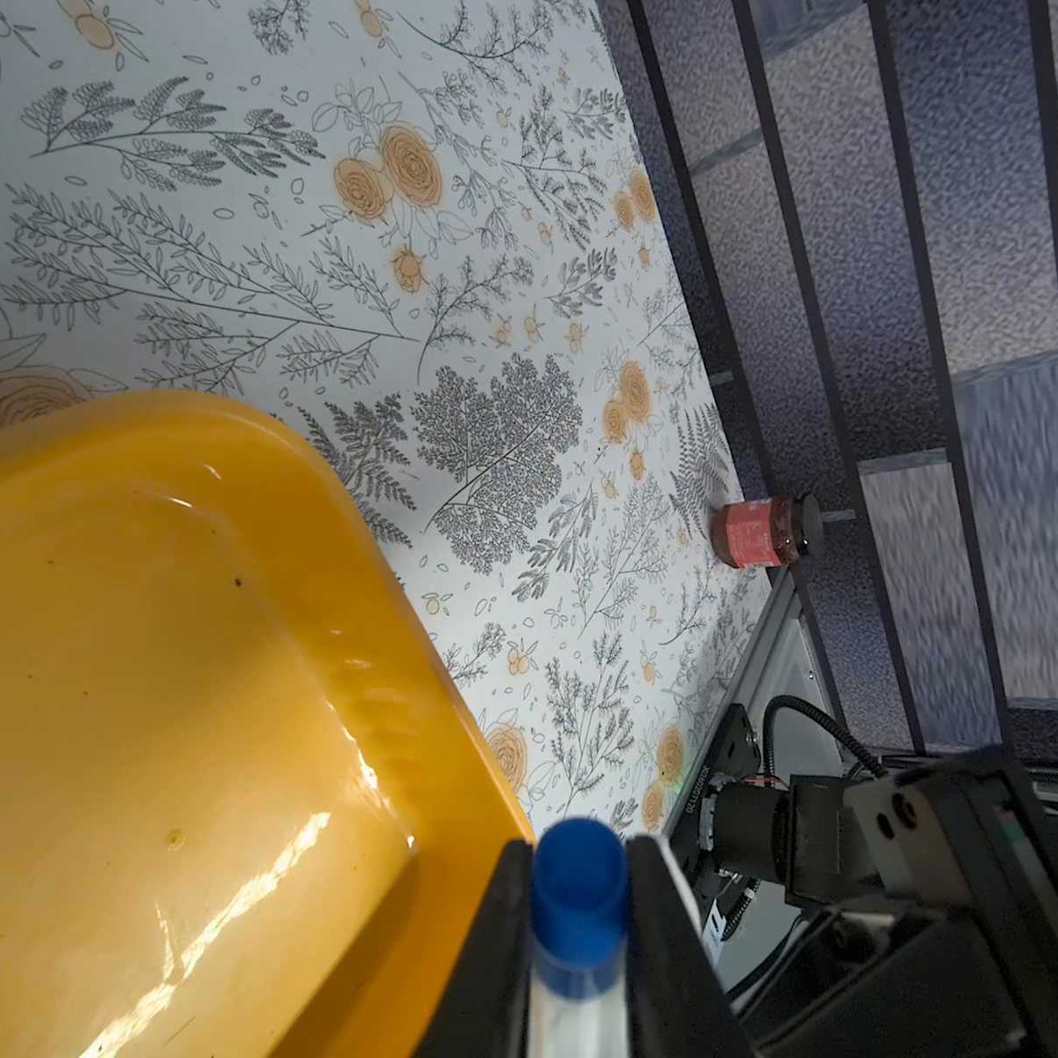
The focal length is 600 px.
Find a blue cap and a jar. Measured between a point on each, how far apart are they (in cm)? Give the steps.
Blue cap: pixel (583, 857), depth ≈ 8.2 cm
Jar: pixel (759, 531), depth ≈ 50.9 cm
Offset across the image ≈ 16.4 cm
Depth offset = 50.9 − 8.2 = 42.7 cm
Distance = √(offset across the image² + depth offset²) = √(16.4² + 42.7²) = 45.7 cm
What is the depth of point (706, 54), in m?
0.511
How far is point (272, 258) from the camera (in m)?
0.251
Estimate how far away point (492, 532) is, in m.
0.334
